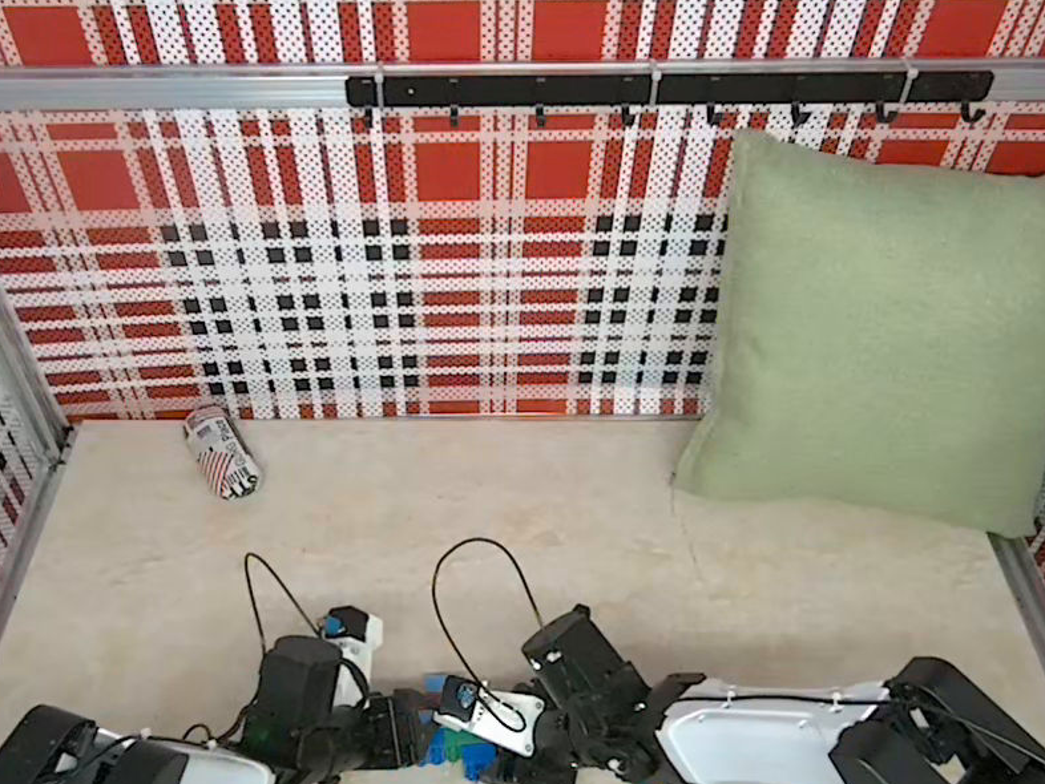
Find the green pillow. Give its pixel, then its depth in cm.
(872, 308), 98.6 cm
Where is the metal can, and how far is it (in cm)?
(230, 468), 115.7 cm
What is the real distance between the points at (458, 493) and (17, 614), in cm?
51.2
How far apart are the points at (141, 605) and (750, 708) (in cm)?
70.7
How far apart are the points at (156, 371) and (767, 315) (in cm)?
73.4
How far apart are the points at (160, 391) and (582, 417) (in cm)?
54.8
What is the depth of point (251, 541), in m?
1.134
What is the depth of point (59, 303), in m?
1.123
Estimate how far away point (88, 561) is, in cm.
111.3
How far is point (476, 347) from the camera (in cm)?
121.1
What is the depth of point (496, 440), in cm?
125.5
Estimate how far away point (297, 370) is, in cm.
123.9
